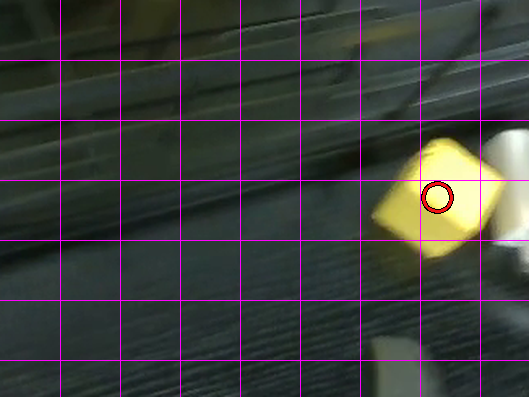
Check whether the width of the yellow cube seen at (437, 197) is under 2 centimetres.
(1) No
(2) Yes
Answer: (1)
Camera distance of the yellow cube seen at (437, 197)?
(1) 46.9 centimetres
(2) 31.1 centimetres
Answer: (1)
